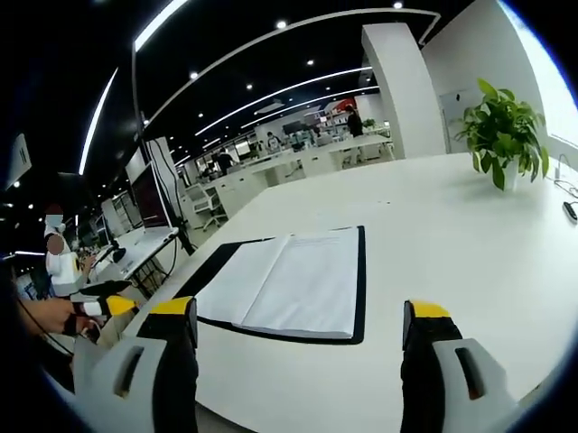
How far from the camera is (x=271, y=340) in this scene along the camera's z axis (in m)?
0.256

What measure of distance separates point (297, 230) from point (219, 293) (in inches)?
11.49

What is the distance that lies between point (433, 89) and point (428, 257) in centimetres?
292.2

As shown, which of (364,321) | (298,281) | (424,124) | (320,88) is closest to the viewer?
(364,321)

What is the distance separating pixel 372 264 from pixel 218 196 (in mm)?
3184

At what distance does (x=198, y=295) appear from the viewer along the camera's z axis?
40.9cm

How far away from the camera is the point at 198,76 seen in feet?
6.579

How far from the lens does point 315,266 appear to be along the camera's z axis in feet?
1.232

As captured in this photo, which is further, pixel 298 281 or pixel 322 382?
pixel 298 281

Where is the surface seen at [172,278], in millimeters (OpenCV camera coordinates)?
(-423, 197, 531)

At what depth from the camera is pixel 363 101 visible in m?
5.331

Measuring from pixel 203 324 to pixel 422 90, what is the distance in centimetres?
316.7

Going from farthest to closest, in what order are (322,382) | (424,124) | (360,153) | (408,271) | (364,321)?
(360,153), (424,124), (408,271), (364,321), (322,382)

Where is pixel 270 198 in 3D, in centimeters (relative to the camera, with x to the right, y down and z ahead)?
(-14.0, -11.7, 100.5)

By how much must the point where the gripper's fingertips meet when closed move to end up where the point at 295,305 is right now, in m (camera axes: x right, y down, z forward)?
(-0.006, 0.080, 0.172)

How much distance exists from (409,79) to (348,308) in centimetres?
295.8

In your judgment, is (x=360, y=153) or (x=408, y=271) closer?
(x=408, y=271)

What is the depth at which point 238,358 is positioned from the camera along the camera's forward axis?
0.233 meters

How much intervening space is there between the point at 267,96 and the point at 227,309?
548.0cm

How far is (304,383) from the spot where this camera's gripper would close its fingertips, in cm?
15.6

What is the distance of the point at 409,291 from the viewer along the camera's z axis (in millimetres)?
252

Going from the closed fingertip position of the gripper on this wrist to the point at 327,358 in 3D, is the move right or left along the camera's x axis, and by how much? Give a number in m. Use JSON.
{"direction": "right", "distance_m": 0.037}

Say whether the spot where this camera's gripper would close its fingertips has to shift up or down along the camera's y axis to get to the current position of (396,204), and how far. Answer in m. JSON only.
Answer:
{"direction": "up", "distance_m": 0.112}

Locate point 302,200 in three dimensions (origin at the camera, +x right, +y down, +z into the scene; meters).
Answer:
(0.022, -0.085, 0.808)

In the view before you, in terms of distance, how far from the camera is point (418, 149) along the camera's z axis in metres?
2.193

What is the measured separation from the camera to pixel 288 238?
1.698 feet

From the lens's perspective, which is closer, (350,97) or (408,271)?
(408,271)
